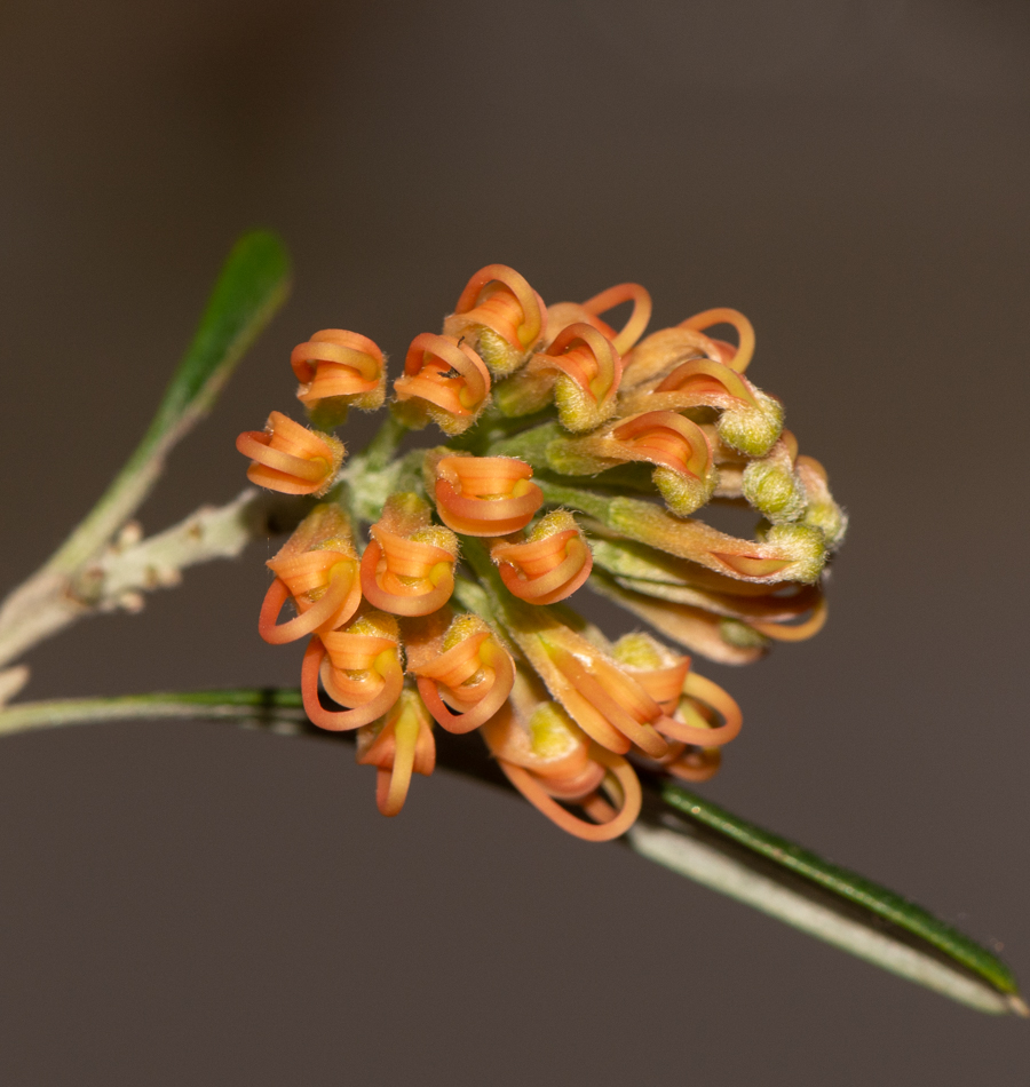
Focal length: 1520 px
<question>How wide is the flower cluster, so I know how far to open the claw?
A: 3.1 centimetres
B: 6.8 centimetres</question>
<answer>A</answer>
<question>Depth estimate for the narrow green leaf near [842, 885], please.
A: 9.2 centimetres
B: 4.2 centimetres
C: 20.2 centimetres
D: 44.1 centimetres</question>
<answer>A</answer>
<question>Whats the length of the flower bud near [720, 546]</question>
<answer>1.2 centimetres</answer>
